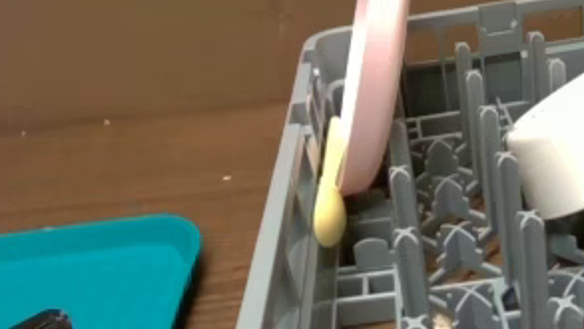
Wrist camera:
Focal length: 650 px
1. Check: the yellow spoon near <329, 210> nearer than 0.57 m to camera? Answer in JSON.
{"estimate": true}
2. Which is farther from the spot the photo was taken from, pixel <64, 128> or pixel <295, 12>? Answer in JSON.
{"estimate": "pixel <64, 128>"}
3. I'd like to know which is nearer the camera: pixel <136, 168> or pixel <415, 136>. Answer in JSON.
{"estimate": "pixel <415, 136>"}
